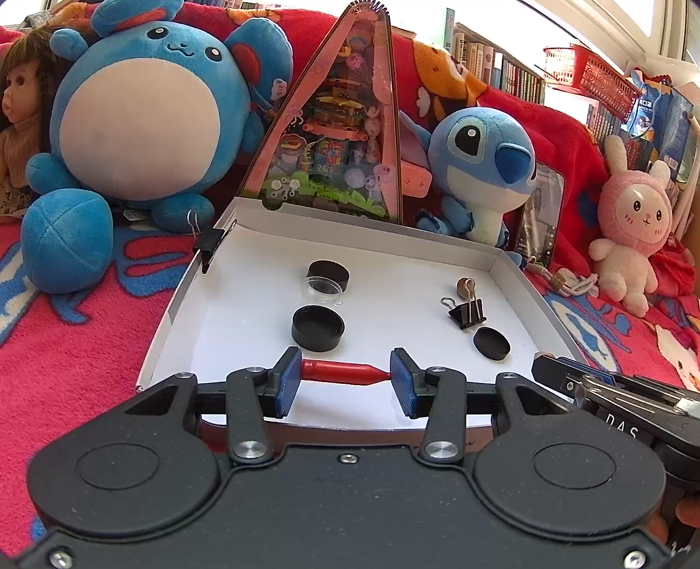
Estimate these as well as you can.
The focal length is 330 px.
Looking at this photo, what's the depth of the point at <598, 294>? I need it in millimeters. 427 millimeters.
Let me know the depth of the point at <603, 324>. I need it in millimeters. 342 millimeters.
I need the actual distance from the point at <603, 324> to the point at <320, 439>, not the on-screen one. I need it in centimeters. 41.9 centimeters.
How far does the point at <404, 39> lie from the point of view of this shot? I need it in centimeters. 34.1 centimeters.
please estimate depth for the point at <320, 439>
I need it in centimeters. 12.8 centimeters.
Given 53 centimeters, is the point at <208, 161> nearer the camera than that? Yes.
